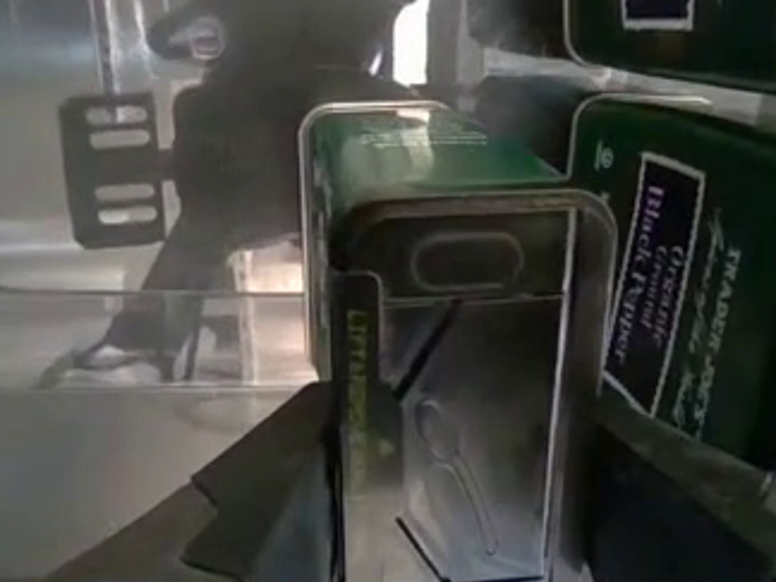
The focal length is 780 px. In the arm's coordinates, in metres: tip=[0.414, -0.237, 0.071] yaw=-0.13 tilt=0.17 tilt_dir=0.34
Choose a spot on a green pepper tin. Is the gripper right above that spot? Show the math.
Green pepper tin: at (458, 413)
Spot straight below the gripper: (456, 416)
Error right in the picture: about -0.006 m
Error up in the picture: about 0.011 m
Picture right, in the arm's axes = (cos(yaw), sin(yaw)) = (cos(-0.13), sin(-0.13)) = (0.992, -0.130)
Picture up, in the arm's axes = (-sin(yaw), cos(yaw)) = (0.130, 0.992)
Move = error right * picture right + error up * picture up = -0.006 * (0.992, -0.130) + 0.011 * (0.130, 0.992) = (-0.005, 0.012) m
Goal = tip + move = (0.414, -0.237) + (-0.005, 0.012) = (0.409, -0.225) m
Length of the move = sqrt((-0.005)^2 + 0.012^2) = 0.013 m
Lined up (within 0.02 m)? 0.013 < 0.02, so yes
